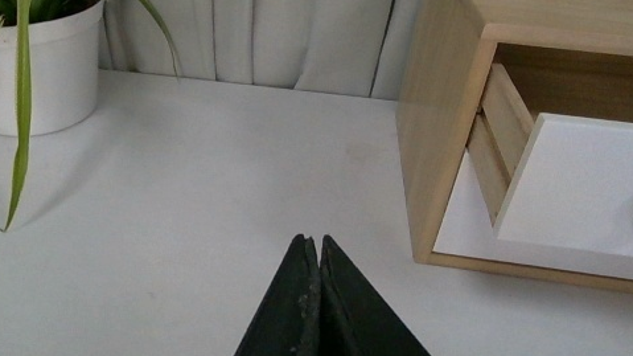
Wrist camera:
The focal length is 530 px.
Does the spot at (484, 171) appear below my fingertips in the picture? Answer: No.
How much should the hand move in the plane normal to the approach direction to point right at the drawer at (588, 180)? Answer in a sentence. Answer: In the tool frame, pointing the fingers straight at the drawer at (588, 180) calls for a shift of 16.0 centimetres to the right and 7.5 centimetres down.
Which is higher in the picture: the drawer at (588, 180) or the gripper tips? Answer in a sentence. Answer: In the picture, the drawer at (588, 180) appears higher than the gripper tips.
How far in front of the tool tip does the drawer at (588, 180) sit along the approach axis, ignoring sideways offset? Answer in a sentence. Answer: In the gripper's forward direction, the gap from the tips to the drawer at (588, 180) measures 14.7 centimetres.
